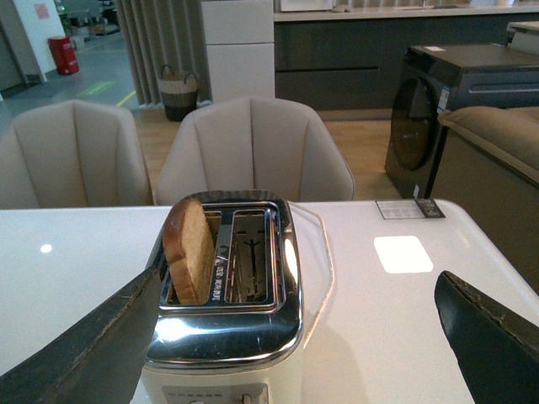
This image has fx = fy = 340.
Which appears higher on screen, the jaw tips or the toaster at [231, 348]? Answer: the jaw tips
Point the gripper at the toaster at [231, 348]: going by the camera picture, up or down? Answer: down
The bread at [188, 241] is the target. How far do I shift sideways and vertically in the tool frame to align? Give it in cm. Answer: 8.5 left, 11.7 down
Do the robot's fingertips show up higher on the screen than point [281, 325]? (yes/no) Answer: yes
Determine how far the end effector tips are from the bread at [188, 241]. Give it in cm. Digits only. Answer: 23.0
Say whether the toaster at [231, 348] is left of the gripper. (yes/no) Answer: yes
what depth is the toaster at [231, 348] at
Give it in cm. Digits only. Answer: 25.1
